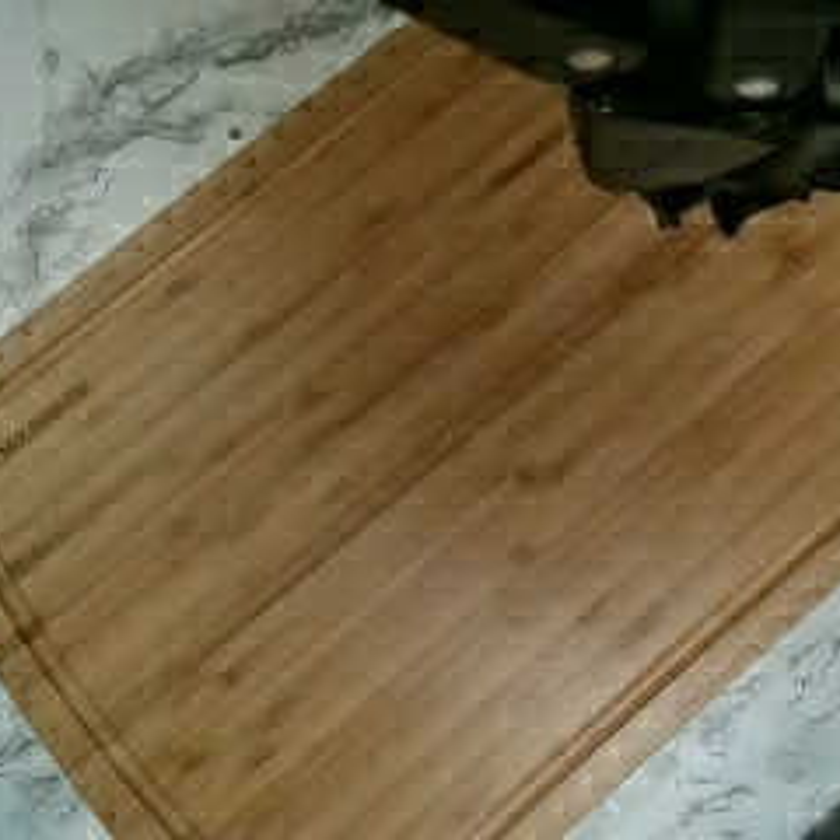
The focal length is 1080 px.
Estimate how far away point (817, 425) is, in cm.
42.5
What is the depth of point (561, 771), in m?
0.403
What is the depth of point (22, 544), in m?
0.428
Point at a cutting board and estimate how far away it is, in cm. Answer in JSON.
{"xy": [425, 463], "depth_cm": 42.6}
